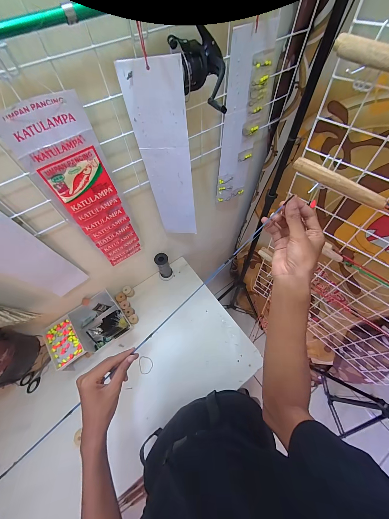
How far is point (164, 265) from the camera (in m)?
0.781
